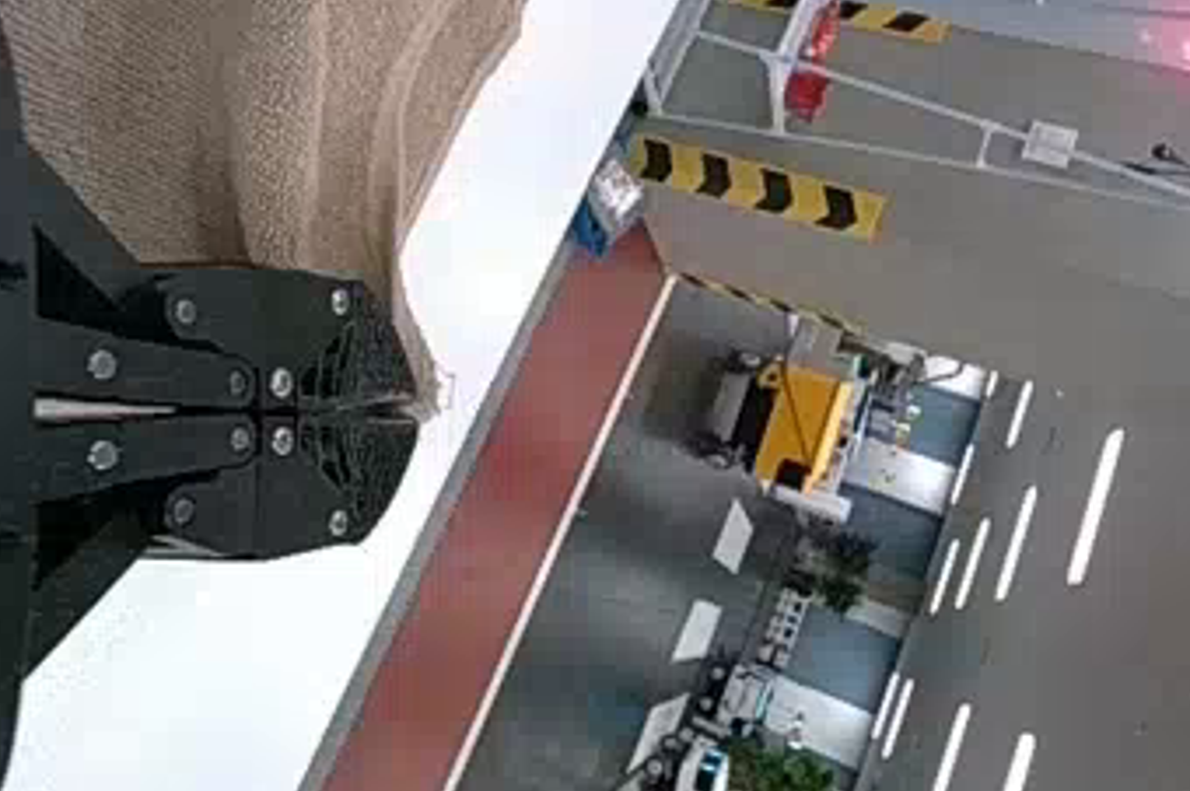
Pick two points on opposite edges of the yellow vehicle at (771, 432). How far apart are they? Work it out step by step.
Physical size ≈ 72.6 cm
Edges: (756, 479), (793, 366)
Size in the image = √((793 − 756)² + (479 − 366)²) = 119 px
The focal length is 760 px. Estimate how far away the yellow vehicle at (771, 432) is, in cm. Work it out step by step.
Distance = focal length × physical size / size in the image = 760 × 72.6 / 119 = 463.7 cm
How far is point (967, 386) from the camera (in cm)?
1368.5
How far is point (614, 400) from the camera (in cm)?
310.2
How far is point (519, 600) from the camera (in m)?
2.873
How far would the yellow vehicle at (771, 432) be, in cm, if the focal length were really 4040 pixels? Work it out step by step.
Distance = focal length × physical size / size in the image = 4040 × 72.6 / 119 = 2464.7 cm
